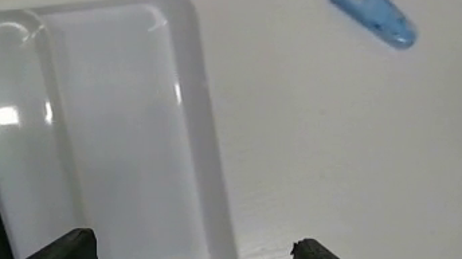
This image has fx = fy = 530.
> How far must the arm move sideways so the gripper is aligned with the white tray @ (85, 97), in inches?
left 2.7 in
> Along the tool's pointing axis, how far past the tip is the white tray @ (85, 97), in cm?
15.2 cm
